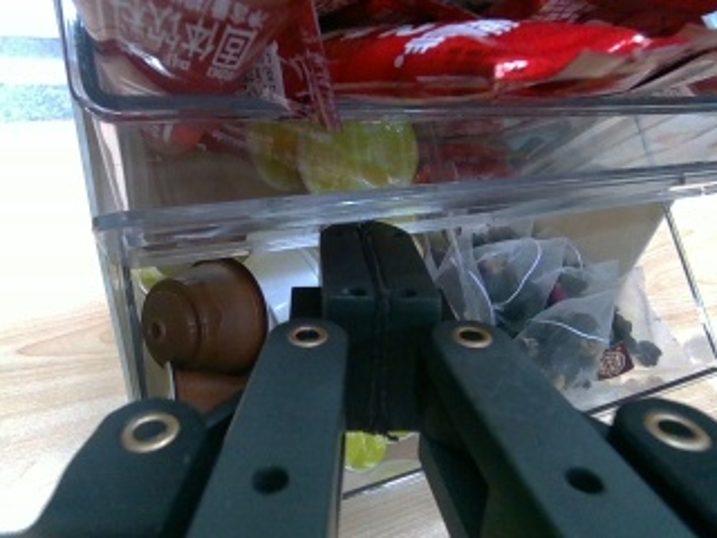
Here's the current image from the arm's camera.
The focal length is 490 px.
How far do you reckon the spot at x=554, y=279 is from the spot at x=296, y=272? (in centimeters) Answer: 14.1 cm or so.
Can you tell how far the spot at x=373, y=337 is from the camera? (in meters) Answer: I'd say 0.088 m.
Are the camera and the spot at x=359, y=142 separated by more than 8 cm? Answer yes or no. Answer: yes
